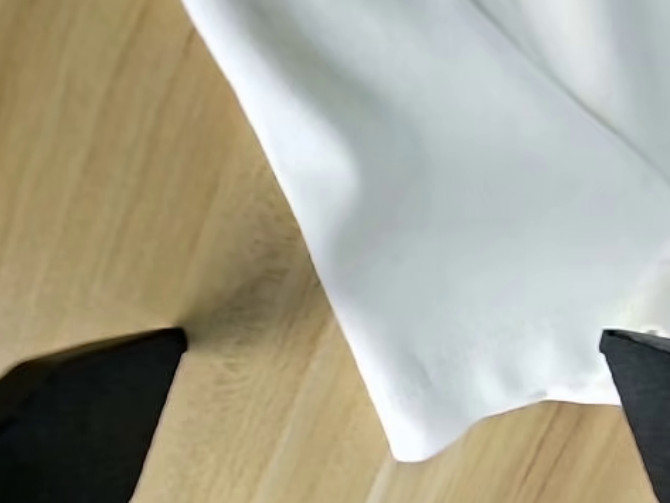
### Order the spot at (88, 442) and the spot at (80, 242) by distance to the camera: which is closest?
spot at (88, 442)

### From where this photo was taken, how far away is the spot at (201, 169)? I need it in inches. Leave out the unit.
3.8

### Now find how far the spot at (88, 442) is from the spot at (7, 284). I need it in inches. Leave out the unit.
1.7

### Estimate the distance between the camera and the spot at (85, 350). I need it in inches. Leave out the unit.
2.8

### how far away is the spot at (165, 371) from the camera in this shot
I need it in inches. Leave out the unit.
3.4

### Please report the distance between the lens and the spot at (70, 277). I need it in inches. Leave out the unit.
3.7

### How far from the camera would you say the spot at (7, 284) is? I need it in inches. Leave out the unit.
3.6

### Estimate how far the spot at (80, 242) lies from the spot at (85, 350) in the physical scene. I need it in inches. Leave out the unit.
1.2

